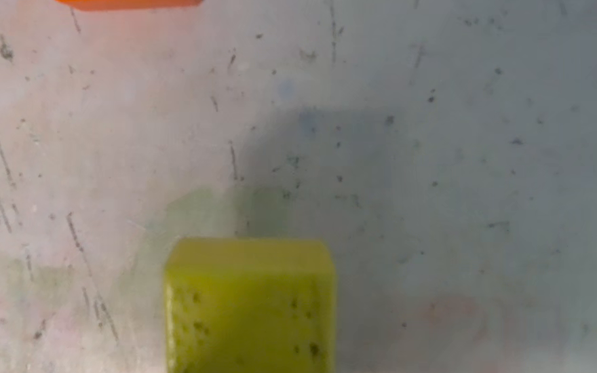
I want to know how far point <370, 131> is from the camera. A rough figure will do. Approximately 11 cm.
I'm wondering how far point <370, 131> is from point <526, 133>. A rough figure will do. Approximately 3 cm.
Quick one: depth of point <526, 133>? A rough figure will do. Approximately 11 cm.
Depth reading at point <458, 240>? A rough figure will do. Approximately 11 cm.
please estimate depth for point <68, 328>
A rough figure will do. Approximately 11 cm.
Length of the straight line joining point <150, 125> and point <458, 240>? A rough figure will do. Approximately 8 cm.
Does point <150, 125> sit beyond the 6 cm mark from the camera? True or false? True.
